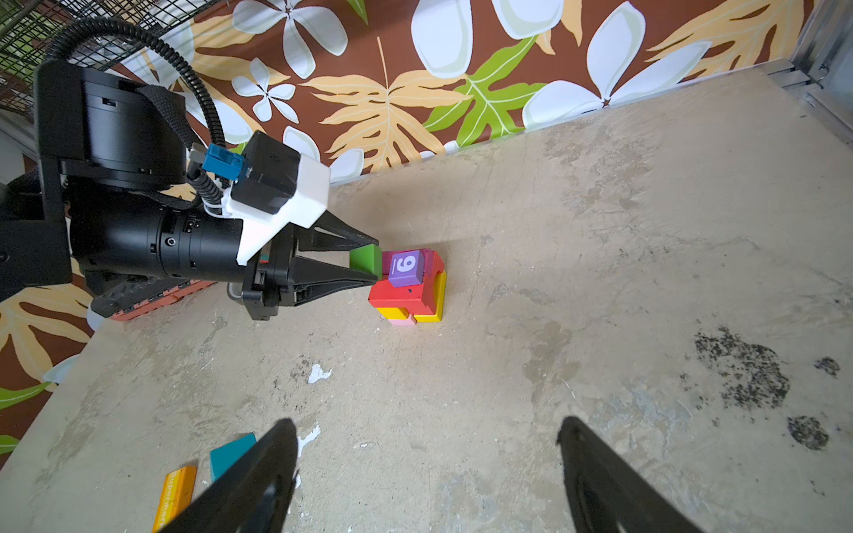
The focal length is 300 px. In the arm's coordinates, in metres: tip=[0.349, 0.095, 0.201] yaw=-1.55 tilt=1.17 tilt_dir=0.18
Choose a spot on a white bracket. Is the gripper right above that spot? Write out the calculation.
White bracket: pixel (300, 203)
Going straight down, the gripper lands at: (509, 484)
Offset right in the picture: about -0.071 m
Offset up in the picture: about 0.116 m
Picture right, in the arm's axes = (cos(yaw), sin(yaw)) = (cos(-1.55), sin(-1.55)) = (0.021, -1.000)
Picture up, in the arm's axes = (-sin(yaw), cos(yaw)) = (1.000, 0.021)
Move = offset right * picture right + offset up * picture up = -0.071 * (0.021, -1.000) + 0.116 * (1.000, 0.021) = (0.115, 0.073) m
Target = tip + move = (0.349, 0.095) + (0.115, 0.073) = (0.464, 0.168) m
Length of the move = sqrt(0.115^2 + 0.073^2) = 0.136 m
Lined up (within 0.02 m)? 0.136 >= 0.02, so no
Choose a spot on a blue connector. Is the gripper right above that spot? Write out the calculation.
Blue connector: pixel (223, 162)
Going straight down, the gripper lands at: (509, 484)
Offset right in the picture: about -0.095 m
Offset up in the picture: about 0.121 m
Picture right, in the arm's axes = (cos(yaw), sin(yaw)) = (cos(-1.55), sin(-1.55)) = (0.021, -1.000)
Picture up, in the arm's axes = (-sin(yaw), cos(yaw)) = (1.000, 0.021)
Move = offset right * picture right + offset up * picture up = -0.095 * (0.021, -1.000) + 0.121 * (1.000, 0.021) = (0.119, 0.098) m
Target = tip + move = (0.349, 0.095) + (0.119, 0.098) = (0.468, 0.193) m
Length of the move = sqrt(0.119^2 + 0.098^2) = 0.154 m
Lined up (within 0.02 m)? 0.154 >= 0.02, so no
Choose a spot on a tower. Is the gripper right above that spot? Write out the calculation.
Tower: pixel (406, 295)
Going straight down, the gripper lands at: (509, 484)
Offset right in the picture: about -0.064 m
Offset up in the picture: about 0.140 m
Picture right, in the arm's axes = (cos(yaw), sin(yaw)) = (cos(-1.55), sin(-1.55)) = (0.021, -1.000)
Picture up, in the arm's axes = (-sin(yaw), cos(yaw)) = (1.000, 0.021)
Move = offset right * picture right + offset up * picture up = -0.064 * (0.021, -1.000) + 0.140 * (1.000, 0.021) = (0.139, 0.067) m
Target = tip + move = (0.349, 0.095) + (0.139, 0.067) = (0.488, 0.162) m
Length of the move = sqrt(0.139^2 + 0.067^2) = 0.154 m
Lined up (within 0.02 m)? 0.154 >= 0.02, so no
